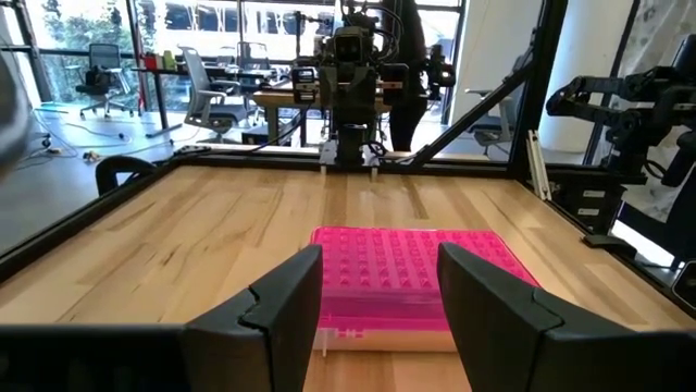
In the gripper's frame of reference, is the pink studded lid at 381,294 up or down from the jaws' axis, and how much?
Down by 4.4 in.

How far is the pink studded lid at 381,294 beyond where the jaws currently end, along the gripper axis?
5.6 in.

